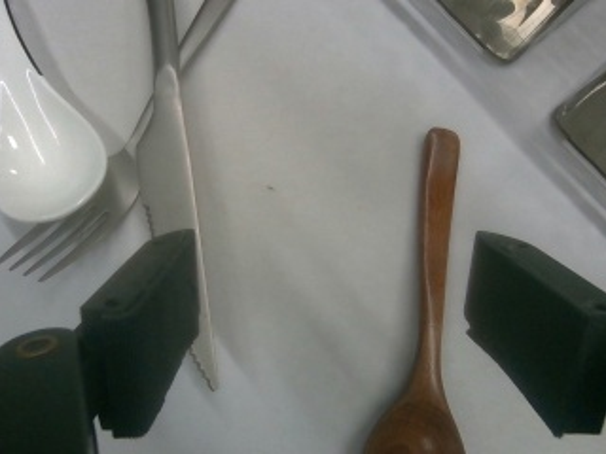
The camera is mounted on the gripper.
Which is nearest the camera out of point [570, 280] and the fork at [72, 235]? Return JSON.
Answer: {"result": "point [570, 280]"}
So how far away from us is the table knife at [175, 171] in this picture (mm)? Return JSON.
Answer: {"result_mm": 158}
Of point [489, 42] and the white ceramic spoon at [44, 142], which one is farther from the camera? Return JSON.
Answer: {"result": "point [489, 42]"}
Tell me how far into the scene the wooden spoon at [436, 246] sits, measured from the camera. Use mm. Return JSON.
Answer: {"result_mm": 176}
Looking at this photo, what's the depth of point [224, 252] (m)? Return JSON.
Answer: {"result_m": 0.169}
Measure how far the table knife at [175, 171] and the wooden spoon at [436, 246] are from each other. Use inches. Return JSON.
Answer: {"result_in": 4.4}
